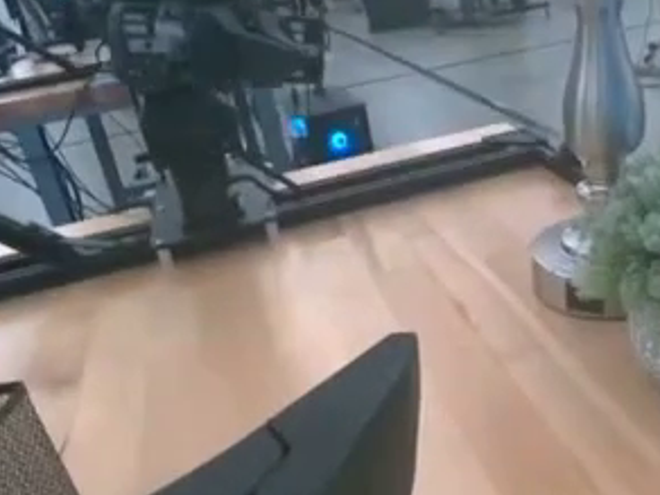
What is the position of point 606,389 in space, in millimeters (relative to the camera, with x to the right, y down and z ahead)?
(175, 91, 439)

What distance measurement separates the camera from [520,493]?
37.7 cm

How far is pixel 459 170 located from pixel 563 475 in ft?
1.668

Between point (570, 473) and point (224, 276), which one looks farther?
point (224, 276)

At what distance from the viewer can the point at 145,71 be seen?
618 millimetres

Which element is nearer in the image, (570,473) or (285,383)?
(570,473)

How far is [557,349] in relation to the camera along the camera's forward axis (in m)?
0.491

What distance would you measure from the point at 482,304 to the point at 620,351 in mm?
130

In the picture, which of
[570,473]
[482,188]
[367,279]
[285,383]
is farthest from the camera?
[482,188]

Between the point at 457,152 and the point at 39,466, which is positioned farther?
the point at 457,152

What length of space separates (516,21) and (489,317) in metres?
4.743

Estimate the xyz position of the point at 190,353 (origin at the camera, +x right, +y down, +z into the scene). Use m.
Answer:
(-0.105, 0.083, 0.605)

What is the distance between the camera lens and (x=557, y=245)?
1.849 ft

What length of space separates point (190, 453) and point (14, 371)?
0.225 metres

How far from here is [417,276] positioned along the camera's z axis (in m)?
0.643

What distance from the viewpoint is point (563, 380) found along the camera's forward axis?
0.457 m

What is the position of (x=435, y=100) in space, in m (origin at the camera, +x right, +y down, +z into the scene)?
(0.553, -0.765, 3.796)

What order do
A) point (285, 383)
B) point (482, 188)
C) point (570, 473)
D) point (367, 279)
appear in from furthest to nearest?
point (482, 188) → point (367, 279) → point (285, 383) → point (570, 473)

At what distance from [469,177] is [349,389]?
779 mm

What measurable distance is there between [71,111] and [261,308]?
151.3 centimetres

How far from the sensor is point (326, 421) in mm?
78

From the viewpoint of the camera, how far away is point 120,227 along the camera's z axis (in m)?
0.876

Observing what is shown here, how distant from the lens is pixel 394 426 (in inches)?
3.44
